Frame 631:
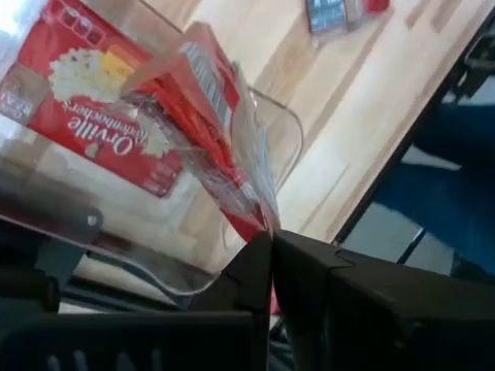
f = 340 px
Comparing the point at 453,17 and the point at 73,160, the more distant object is the point at 453,17.
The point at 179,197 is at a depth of 14 inches.
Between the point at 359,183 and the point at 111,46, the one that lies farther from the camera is the point at 359,183.
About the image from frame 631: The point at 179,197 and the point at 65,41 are 7 inches apart.
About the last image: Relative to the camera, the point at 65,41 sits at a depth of 10 inches.
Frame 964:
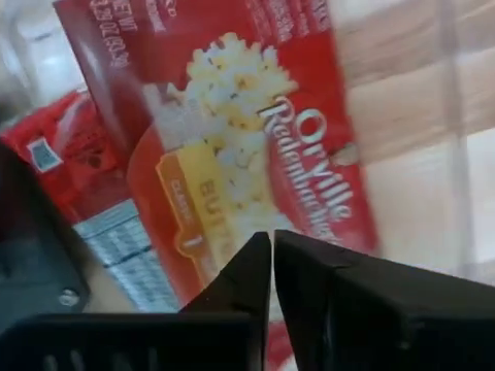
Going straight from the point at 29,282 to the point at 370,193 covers 7 inches.
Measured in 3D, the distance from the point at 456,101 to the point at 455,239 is 3 inches.
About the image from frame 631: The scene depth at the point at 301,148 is 16 inches.
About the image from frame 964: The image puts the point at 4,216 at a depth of 6 inches.
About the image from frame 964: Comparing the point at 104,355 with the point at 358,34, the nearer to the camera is the point at 104,355.
